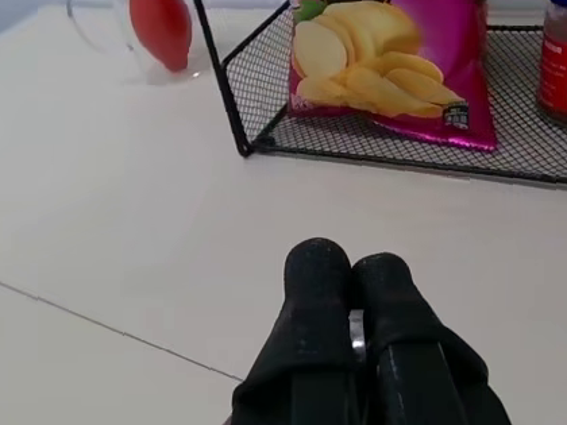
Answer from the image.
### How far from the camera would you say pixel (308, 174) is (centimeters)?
33.2 cm

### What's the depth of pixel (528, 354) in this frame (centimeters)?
21.0 cm

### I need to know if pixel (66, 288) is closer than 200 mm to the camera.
No

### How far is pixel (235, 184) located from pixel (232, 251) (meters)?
0.062 m

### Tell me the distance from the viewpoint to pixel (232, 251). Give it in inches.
11.6 in

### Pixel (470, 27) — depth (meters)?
0.275 m

